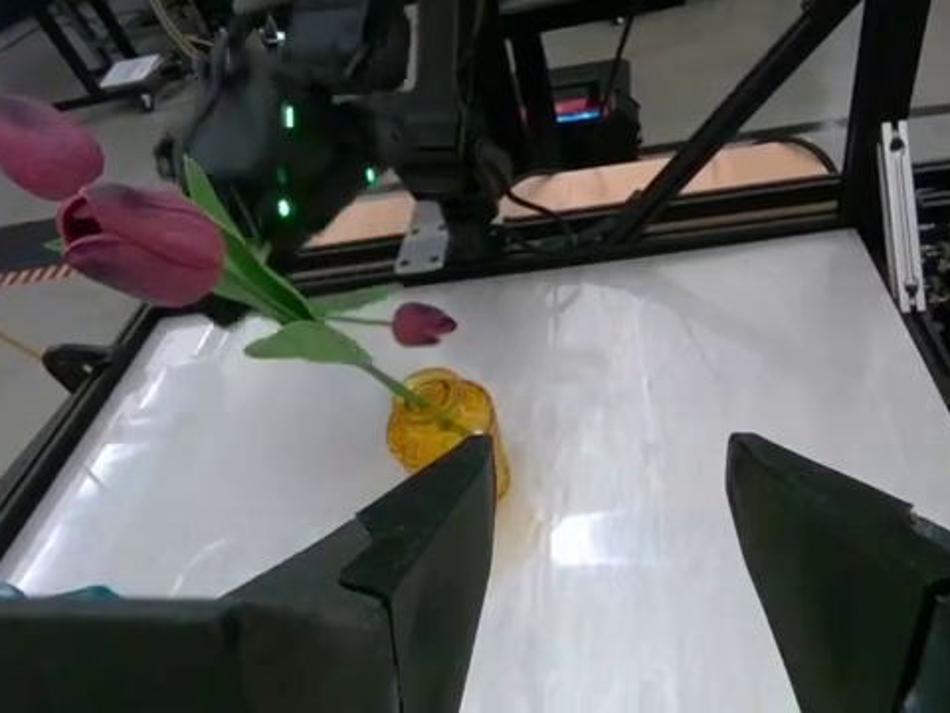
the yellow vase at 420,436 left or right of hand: Left
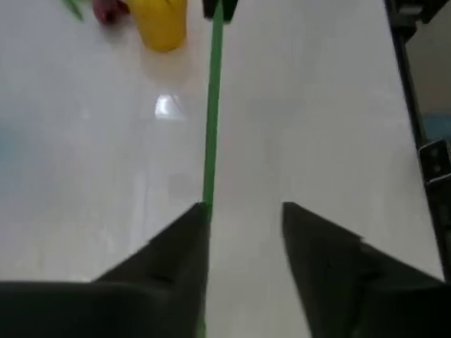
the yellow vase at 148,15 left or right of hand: Left
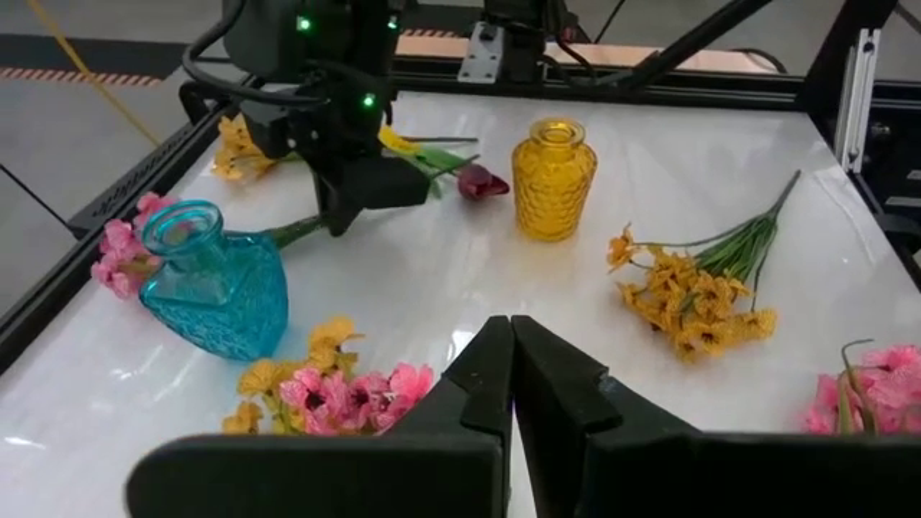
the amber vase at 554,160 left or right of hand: Right
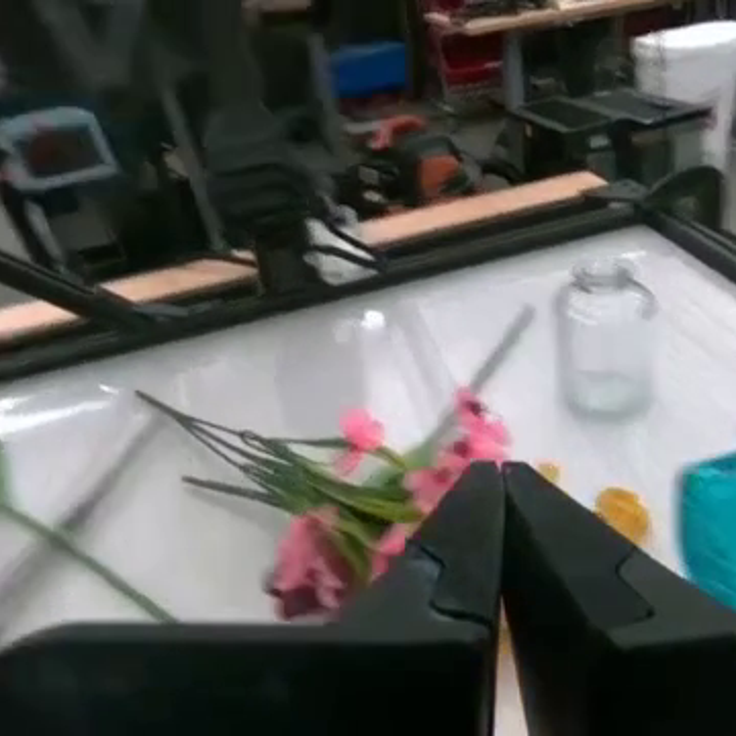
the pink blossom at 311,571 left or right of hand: Left
